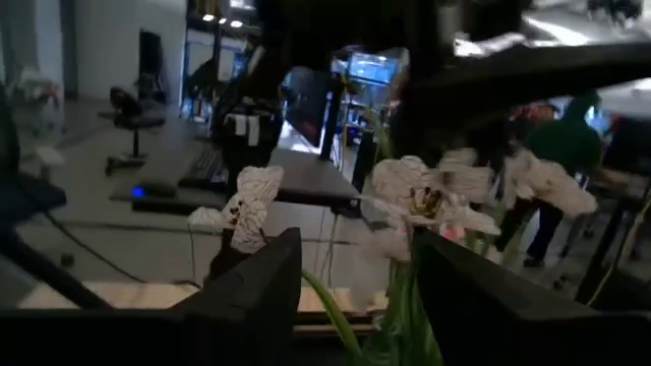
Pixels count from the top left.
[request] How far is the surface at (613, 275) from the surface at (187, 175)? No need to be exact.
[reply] Approximately 8 feet
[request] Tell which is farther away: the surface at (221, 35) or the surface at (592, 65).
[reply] The surface at (221, 35)
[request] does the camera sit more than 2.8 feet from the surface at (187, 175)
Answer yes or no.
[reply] Yes
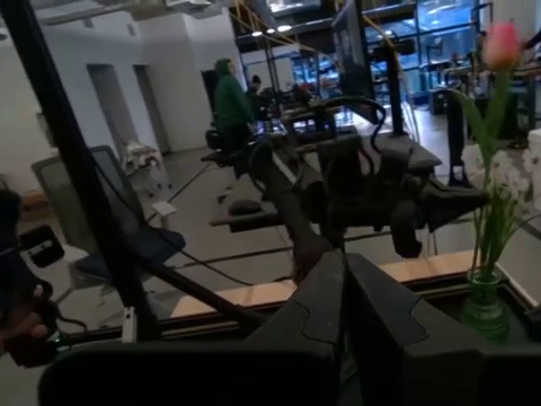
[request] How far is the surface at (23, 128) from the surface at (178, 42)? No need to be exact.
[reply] Approximately 8 feet
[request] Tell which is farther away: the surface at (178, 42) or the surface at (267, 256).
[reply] The surface at (178, 42)
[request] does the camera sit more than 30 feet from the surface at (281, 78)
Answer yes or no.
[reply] No
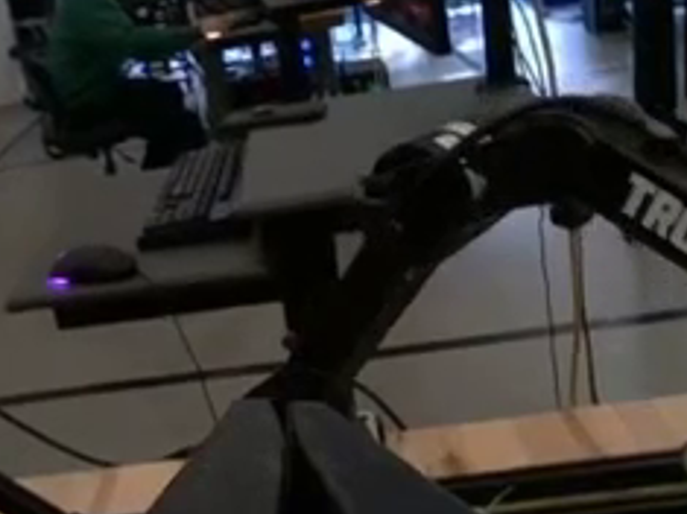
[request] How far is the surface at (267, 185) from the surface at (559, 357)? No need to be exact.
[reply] Approximately 6 feet
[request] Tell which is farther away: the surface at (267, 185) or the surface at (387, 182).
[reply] The surface at (267, 185)
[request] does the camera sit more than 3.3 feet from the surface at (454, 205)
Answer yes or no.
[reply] No
